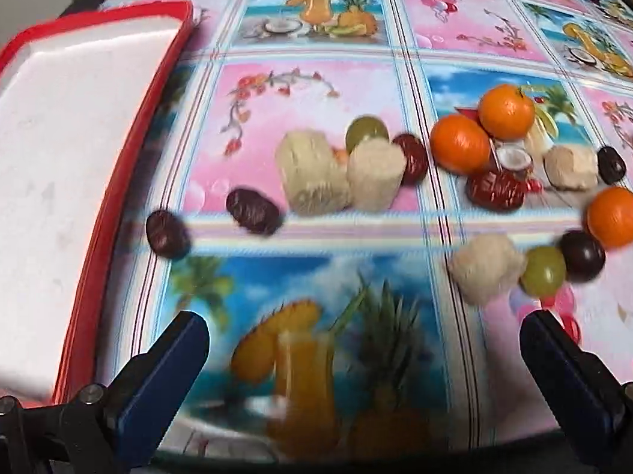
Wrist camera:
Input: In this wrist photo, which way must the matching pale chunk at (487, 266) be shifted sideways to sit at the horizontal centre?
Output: left
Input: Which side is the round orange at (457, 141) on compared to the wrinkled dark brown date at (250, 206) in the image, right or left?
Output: right
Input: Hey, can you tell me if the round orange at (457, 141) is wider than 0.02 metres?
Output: yes
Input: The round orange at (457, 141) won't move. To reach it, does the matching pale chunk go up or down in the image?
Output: up
